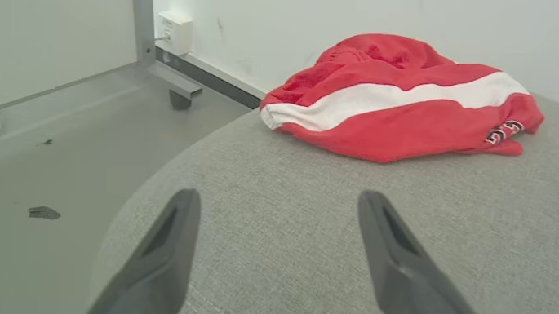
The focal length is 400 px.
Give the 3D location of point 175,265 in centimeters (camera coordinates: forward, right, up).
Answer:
(8.0, -2.1, -2.2)

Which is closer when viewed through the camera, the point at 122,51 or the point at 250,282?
the point at 250,282

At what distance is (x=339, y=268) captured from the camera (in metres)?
0.242

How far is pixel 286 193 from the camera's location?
0.948 ft

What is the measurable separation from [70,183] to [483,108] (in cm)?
66.3

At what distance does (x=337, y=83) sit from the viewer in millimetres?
346

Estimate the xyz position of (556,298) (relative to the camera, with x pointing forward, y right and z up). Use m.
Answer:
(0.235, 0.169, -0.086)

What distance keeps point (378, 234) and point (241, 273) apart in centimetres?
16.4

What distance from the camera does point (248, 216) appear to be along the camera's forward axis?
0.894ft

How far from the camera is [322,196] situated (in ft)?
0.949

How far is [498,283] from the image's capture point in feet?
0.790

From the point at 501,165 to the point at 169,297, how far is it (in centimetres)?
33.0

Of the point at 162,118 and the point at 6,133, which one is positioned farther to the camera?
the point at 162,118

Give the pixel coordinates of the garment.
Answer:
(398, 99)

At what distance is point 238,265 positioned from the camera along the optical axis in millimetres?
242

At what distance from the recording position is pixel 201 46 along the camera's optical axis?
1062 millimetres

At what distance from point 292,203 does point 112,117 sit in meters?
0.763

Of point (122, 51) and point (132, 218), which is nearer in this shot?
point (132, 218)
